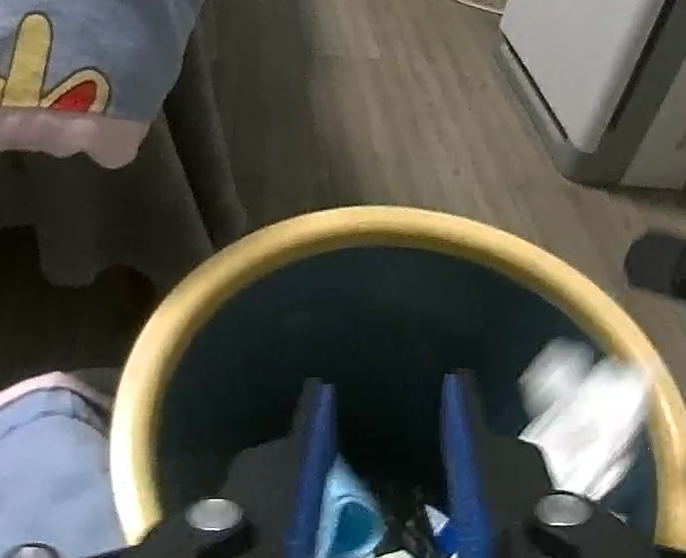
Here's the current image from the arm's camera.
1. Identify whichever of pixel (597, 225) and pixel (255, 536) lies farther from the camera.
pixel (597, 225)
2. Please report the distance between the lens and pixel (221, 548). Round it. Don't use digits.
three inches
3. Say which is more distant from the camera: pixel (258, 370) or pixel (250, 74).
pixel (250, 74)
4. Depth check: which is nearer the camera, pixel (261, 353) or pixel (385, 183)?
pixel (261, 353)
